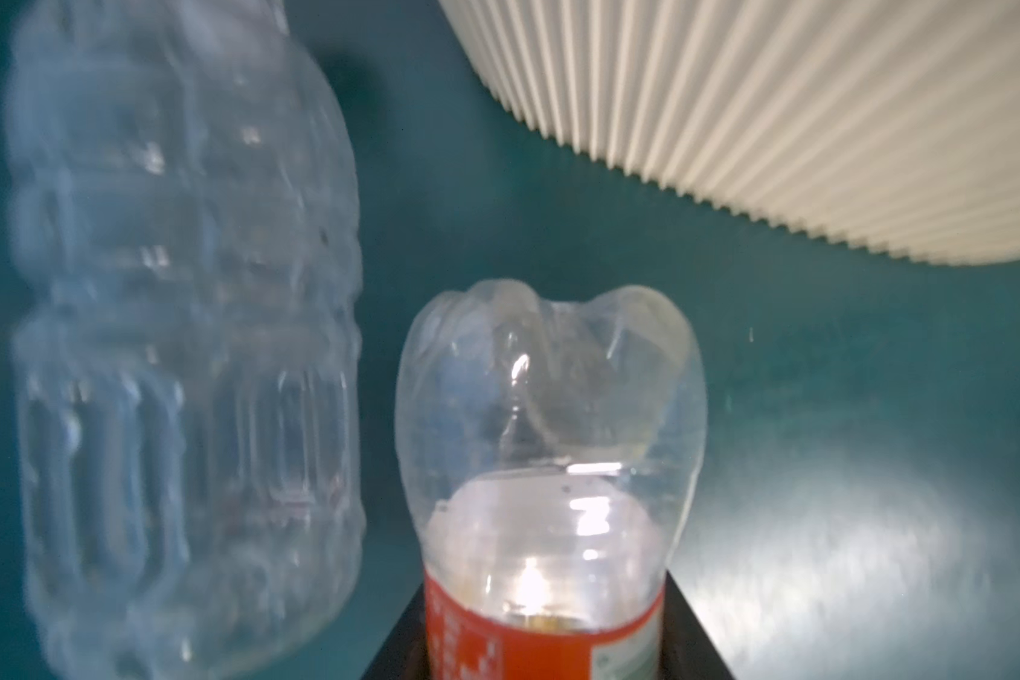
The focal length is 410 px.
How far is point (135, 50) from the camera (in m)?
0.071
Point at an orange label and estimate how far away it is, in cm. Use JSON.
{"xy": [478, 648], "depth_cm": 6.0}
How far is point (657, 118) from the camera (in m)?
0.086
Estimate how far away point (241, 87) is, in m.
0.076
